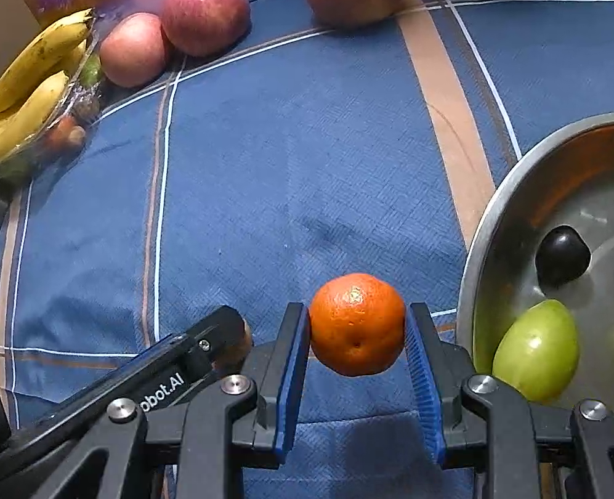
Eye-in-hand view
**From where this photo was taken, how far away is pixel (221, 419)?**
Maybe 7 cm.

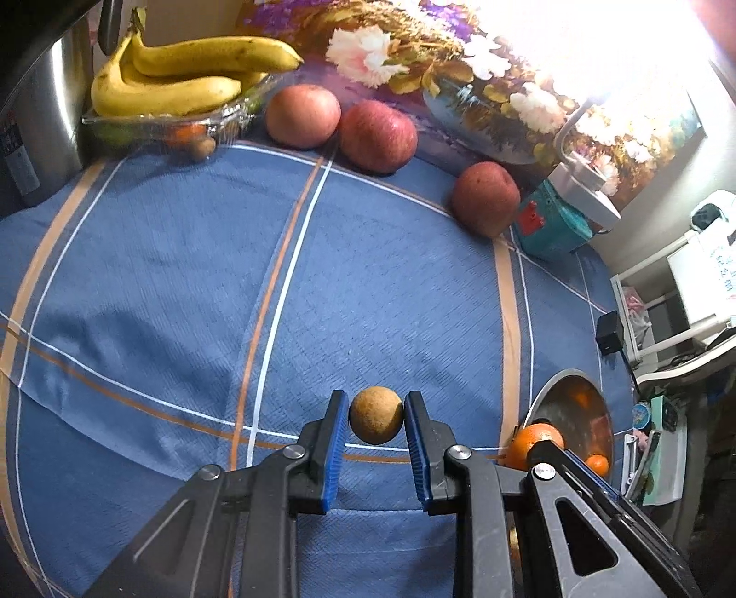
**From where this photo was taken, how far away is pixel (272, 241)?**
Maybe 19 cm.

